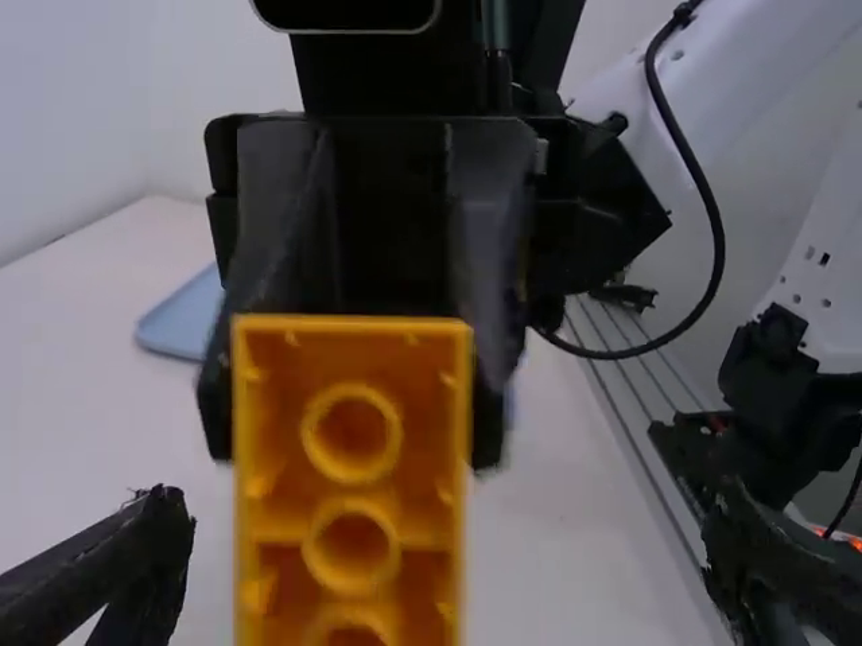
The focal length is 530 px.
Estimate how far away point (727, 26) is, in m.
0.220
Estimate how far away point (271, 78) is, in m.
0.754
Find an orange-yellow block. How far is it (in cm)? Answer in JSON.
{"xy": [352, 404], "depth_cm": 6.6}
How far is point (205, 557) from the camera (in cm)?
32.1
